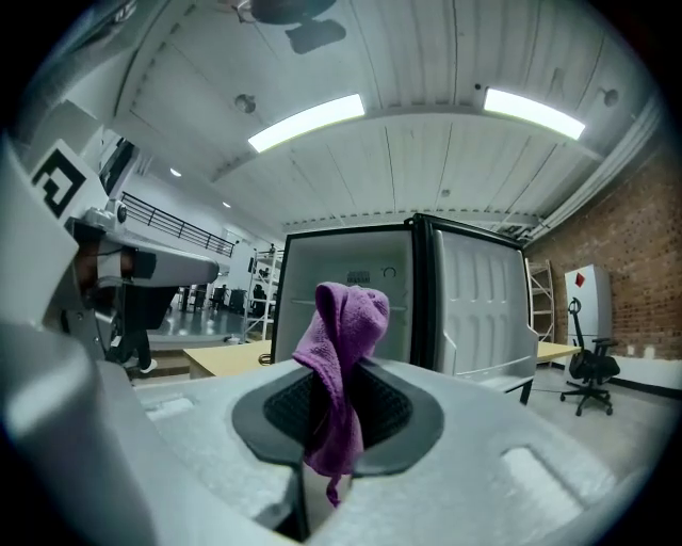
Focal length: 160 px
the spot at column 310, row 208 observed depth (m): 2.94
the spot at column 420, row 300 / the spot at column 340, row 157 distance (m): 2.13
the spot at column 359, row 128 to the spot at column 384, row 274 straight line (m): 1.57
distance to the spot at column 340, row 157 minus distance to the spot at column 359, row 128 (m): 0.53
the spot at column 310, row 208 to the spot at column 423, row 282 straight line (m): 3.01
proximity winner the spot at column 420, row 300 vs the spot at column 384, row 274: spot at column 420, row 300
